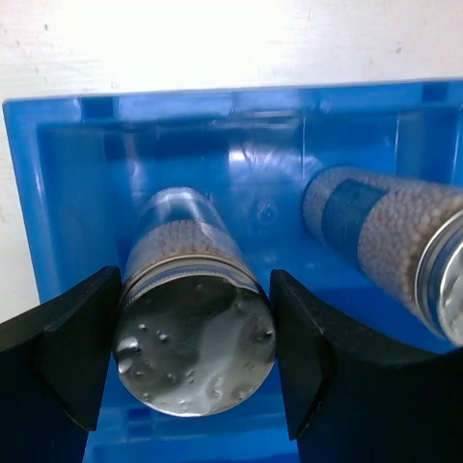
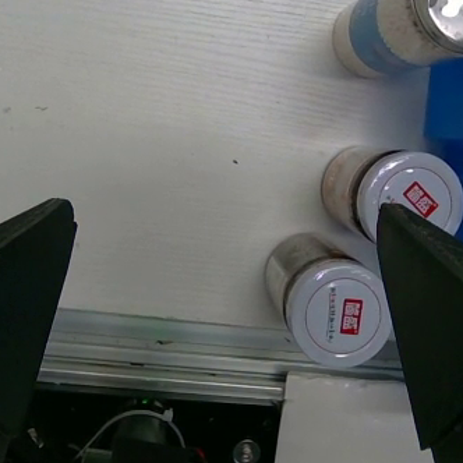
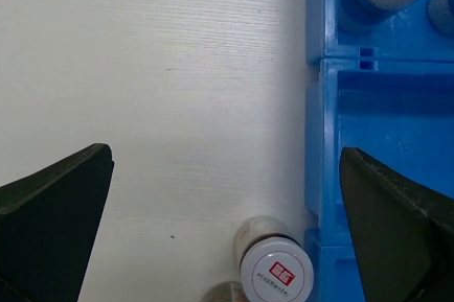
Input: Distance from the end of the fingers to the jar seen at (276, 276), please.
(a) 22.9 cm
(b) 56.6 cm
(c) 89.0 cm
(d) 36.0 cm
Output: (a)
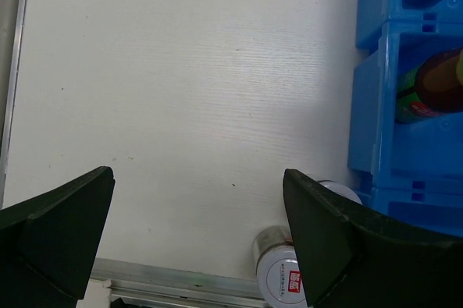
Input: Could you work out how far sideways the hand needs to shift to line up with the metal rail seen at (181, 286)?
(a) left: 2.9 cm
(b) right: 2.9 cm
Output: (a)
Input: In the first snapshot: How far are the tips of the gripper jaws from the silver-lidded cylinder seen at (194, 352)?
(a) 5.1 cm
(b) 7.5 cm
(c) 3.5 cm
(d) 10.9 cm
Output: (c)
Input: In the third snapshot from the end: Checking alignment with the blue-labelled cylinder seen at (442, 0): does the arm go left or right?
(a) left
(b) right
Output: (b)
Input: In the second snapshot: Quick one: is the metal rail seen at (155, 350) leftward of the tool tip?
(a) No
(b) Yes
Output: (b)
